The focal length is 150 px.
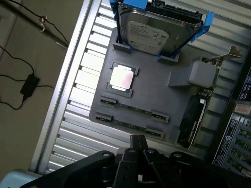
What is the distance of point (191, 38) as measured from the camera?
0.664 ft

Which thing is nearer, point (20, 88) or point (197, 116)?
point (197, 116)

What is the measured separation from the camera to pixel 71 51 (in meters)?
0.33

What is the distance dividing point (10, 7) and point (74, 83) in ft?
0.85

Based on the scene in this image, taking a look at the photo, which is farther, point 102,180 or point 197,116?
point 197,116

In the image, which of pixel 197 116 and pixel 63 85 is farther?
pixel 63 85

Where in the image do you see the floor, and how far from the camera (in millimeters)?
[31,133], 1205 millimeters

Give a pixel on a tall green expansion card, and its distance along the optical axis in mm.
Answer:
[198, 113], 254 mm

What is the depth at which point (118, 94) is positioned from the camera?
0.32 m

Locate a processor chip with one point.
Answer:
(122, 77)

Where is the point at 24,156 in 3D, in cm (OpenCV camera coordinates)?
(-80.1, 48.8, 121.8)

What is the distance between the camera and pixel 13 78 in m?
1.18

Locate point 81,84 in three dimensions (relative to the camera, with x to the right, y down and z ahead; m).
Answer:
(-0.094, -0.025, 0.334)

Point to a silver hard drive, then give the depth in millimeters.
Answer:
(151,33), 218 millimeters

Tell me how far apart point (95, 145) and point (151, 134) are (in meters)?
0.12

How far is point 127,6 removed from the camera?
17.6 centimetres

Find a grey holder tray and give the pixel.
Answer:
[157, 98]

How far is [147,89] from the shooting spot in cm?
32.3

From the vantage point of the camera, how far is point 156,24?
0.621ft

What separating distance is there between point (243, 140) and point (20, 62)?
1.40m

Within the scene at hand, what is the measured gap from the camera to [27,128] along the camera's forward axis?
47.38 inches

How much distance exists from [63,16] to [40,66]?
419mm
